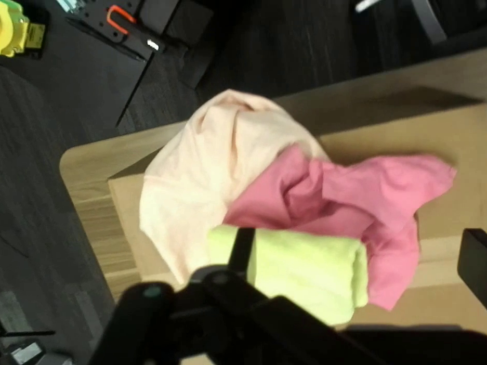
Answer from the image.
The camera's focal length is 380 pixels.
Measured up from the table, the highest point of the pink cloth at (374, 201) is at 34.0 cm.
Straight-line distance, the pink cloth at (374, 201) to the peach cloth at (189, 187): 21.0 cm.
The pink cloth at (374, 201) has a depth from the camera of 40.0 cm.
